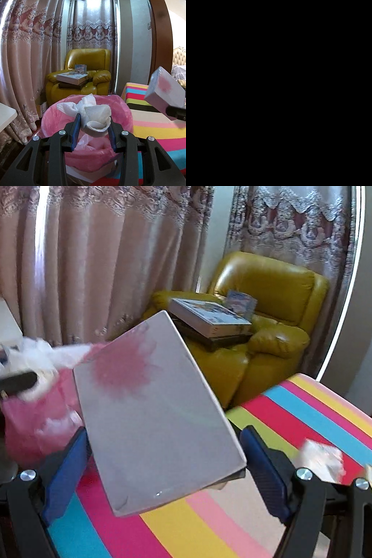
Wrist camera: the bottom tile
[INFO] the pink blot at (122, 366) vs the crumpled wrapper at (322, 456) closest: The pink blot
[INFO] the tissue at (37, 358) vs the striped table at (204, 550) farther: The tissue
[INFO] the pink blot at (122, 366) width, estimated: 0.036 m
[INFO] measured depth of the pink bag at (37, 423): 0.188 m
